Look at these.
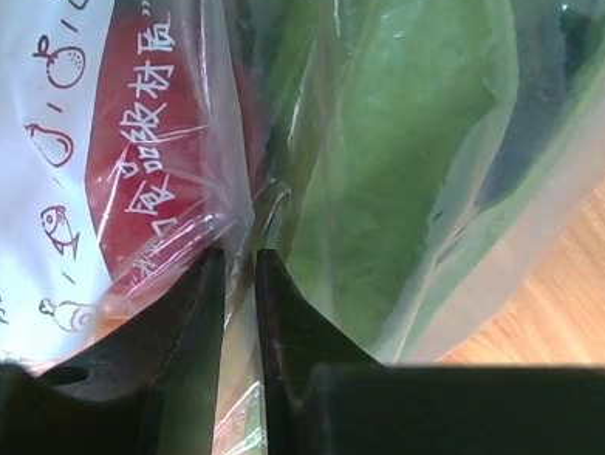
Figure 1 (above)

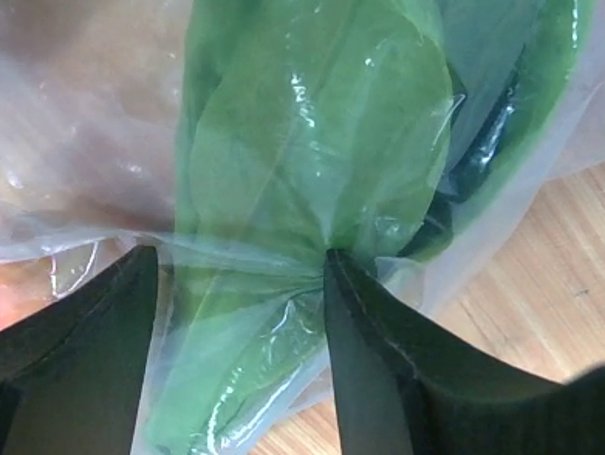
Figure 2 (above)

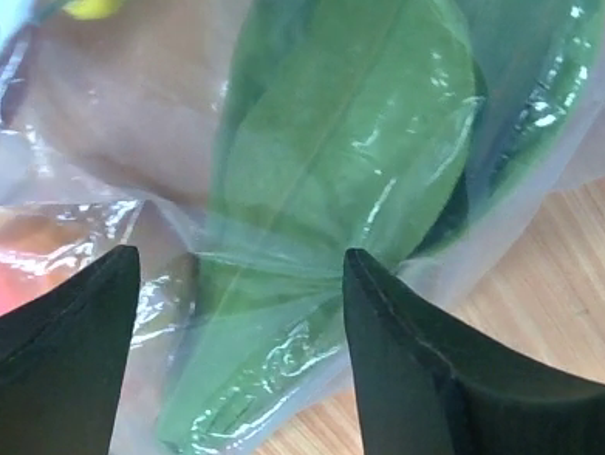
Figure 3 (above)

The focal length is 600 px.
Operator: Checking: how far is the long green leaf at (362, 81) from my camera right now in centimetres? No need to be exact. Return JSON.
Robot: {"estimate_cm": 16}
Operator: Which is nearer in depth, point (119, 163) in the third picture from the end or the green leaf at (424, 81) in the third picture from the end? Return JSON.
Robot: {"estimate": "point (119, 163) in the third picture from the end"}
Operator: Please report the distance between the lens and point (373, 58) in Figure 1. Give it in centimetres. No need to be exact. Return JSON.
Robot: {"estimate_cm": 15}
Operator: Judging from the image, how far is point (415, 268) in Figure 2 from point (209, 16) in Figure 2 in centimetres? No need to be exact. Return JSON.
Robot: {"estimate_cm": 8}
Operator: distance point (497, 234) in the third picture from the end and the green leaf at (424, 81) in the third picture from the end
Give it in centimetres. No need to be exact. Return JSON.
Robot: {"estimate_cm": 6}
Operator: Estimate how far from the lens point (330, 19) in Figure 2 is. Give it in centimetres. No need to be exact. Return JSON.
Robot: {"estimate_cm": 13}
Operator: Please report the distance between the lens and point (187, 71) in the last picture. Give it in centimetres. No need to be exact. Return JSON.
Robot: {"estimate_cm": 19}
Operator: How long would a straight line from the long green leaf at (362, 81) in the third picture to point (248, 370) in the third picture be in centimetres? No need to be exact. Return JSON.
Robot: {"estimate_cm": 10}
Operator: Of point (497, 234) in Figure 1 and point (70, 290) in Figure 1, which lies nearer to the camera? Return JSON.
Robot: {"estimate": "point (70, 290) in Figure 1"}
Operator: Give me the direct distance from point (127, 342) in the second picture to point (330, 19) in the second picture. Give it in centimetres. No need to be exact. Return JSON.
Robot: {"estimate_cm": 8}
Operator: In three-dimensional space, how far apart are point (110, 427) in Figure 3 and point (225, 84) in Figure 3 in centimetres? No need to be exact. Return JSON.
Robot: {"estimate_cm": 11}
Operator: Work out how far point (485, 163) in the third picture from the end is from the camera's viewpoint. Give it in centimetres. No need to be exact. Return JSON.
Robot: {"estimate_cm": 17}
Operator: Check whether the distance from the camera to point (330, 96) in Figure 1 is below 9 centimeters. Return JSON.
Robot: {"estimate": false}
